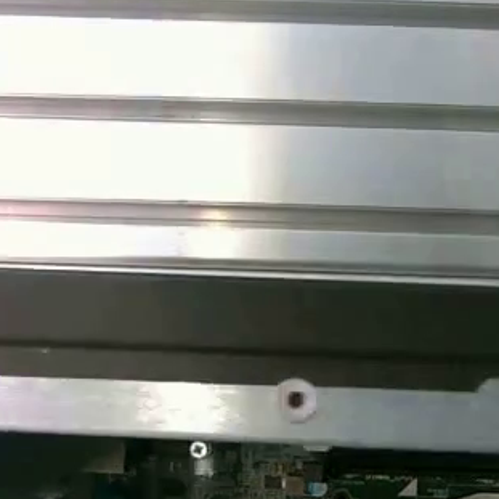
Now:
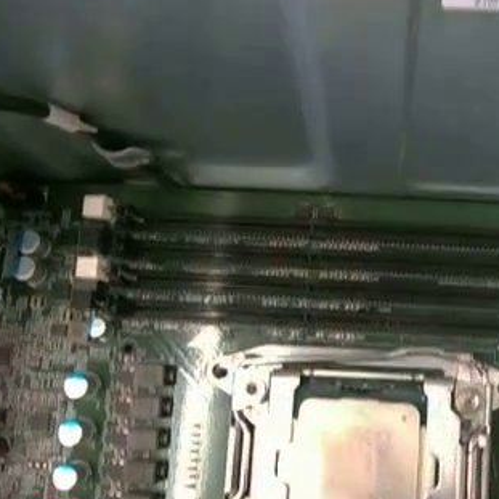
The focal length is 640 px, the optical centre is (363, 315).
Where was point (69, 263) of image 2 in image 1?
hidden
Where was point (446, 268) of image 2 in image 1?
out of view
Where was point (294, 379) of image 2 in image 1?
out of view
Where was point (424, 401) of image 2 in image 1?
out of view
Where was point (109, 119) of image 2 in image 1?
hidden
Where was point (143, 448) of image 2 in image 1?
out of view
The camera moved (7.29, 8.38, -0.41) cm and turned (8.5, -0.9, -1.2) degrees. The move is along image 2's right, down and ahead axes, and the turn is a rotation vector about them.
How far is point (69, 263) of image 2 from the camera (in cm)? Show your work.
In image 1: hidden, so can't triangulate
Depth by eye: about 21.7 cm
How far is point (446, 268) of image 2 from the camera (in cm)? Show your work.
In image 1: out of view, so can't triangulate
Depth by eye: about 21.3 cm
